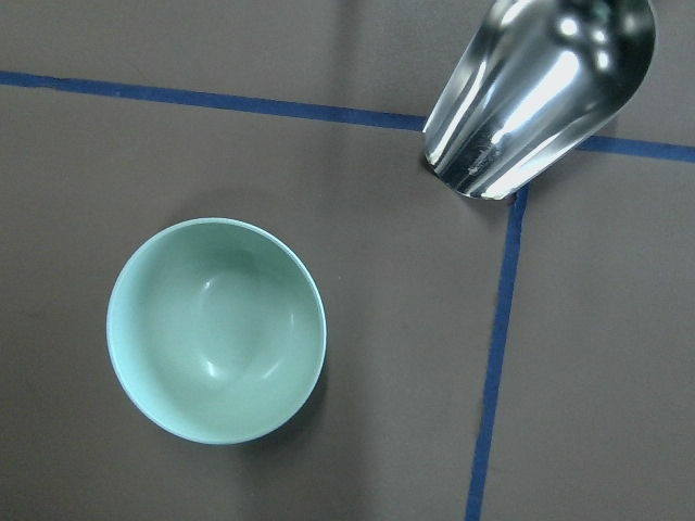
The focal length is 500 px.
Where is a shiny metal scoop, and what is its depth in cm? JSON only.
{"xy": [548, 70], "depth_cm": 30.8}
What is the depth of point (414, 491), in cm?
35.3
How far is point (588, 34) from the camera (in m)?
0.299
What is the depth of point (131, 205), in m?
0.366
